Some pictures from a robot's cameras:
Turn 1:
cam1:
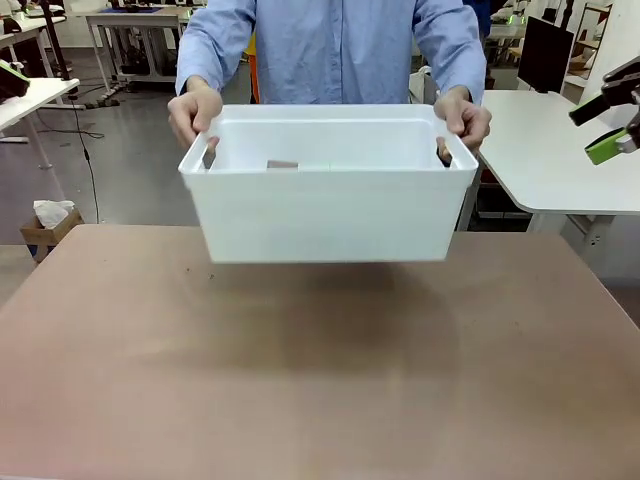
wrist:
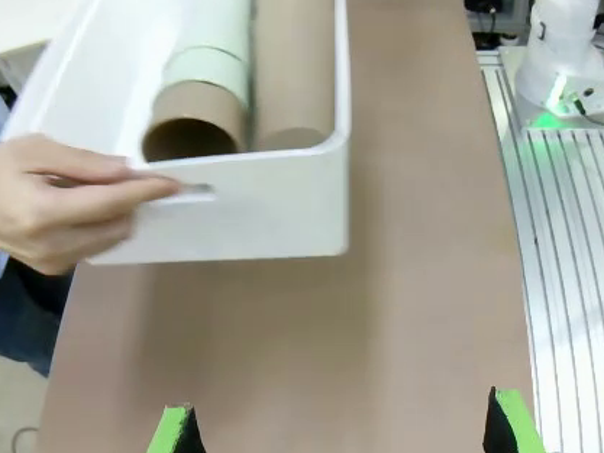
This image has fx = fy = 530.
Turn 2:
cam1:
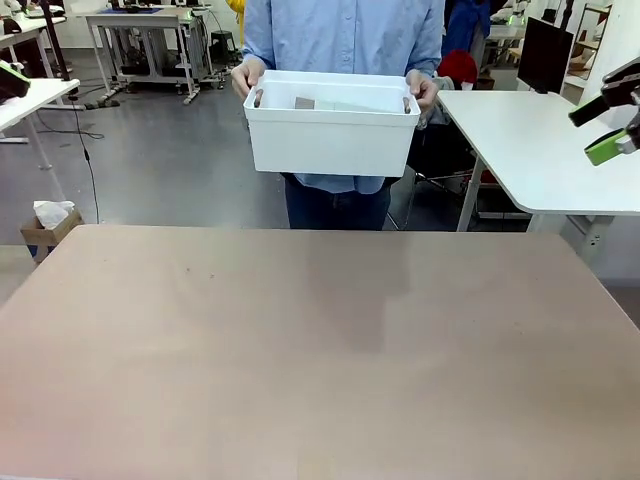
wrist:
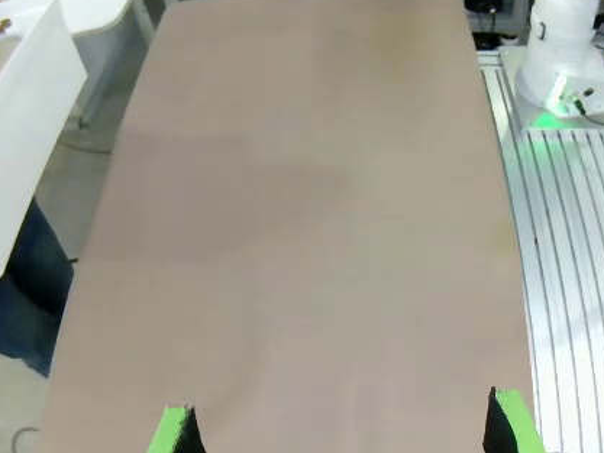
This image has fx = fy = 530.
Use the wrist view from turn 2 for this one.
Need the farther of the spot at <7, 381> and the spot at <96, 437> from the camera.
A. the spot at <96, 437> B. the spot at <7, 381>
B. the spot at <7, 381>
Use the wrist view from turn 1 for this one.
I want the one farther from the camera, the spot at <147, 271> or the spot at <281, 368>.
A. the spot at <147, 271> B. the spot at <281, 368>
A. the spot at <147, 271>
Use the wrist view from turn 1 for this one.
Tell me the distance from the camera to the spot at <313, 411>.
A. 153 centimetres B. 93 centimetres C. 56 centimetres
C. 56 centimetres
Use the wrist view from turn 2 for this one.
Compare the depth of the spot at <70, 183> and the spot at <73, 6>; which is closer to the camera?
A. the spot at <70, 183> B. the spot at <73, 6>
B. the spot at <73, 6>
